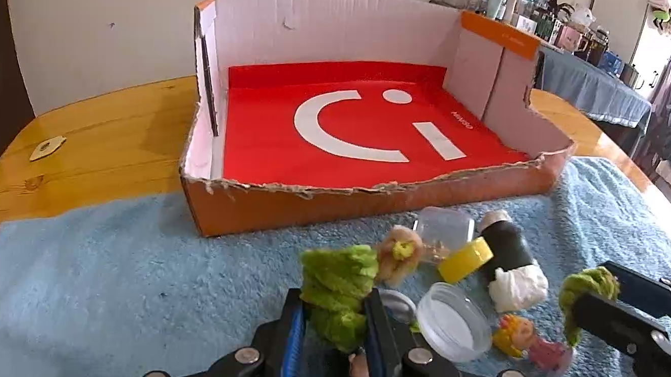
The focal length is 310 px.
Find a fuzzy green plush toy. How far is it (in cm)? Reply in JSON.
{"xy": [339, 278], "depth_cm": 10.6}
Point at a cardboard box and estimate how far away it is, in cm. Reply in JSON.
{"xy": [260, 27], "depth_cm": 25.8}
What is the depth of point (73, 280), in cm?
13.4
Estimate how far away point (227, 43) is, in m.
0.26
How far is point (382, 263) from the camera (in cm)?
15.1
